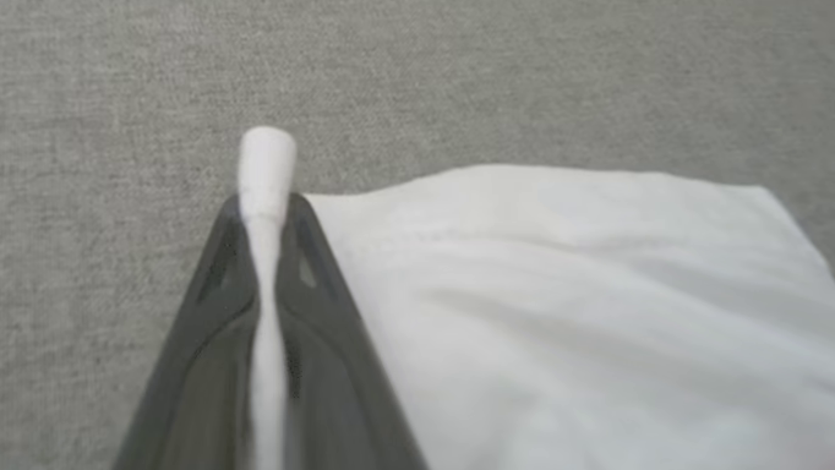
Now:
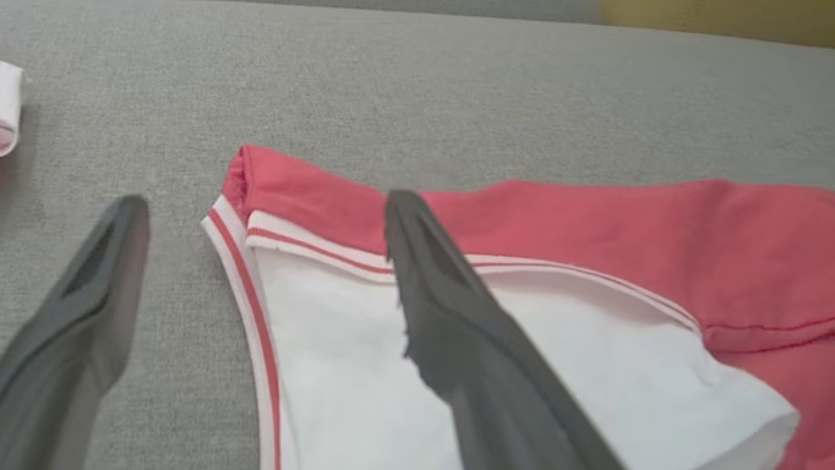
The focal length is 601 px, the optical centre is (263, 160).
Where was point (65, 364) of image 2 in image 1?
on the gripper
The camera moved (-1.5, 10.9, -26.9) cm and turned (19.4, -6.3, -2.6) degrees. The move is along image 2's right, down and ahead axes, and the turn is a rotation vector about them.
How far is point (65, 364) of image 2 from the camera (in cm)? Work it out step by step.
In image 1: it moves with the camera, so can't triangulate
Depth ~ 7.3 cm
